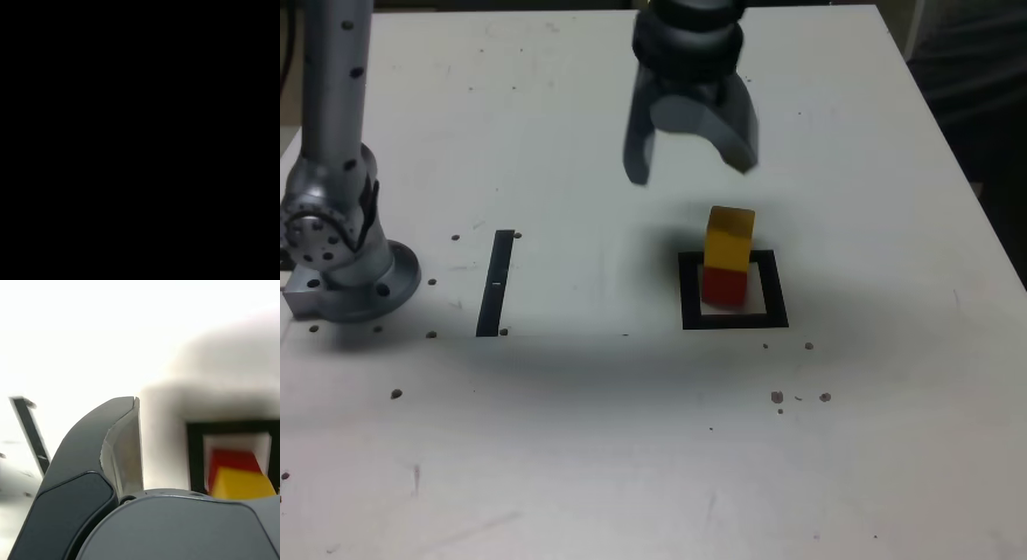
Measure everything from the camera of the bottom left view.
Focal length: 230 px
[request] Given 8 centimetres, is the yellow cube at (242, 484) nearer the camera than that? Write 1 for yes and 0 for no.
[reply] 0
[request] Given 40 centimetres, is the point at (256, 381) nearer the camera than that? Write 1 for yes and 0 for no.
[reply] 1
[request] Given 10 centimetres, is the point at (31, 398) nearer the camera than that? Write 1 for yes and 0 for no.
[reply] 0
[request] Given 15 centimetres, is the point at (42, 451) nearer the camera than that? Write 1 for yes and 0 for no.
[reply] 0
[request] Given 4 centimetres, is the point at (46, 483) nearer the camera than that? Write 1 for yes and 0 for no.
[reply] 0
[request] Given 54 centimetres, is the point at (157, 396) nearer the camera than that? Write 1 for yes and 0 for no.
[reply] 1
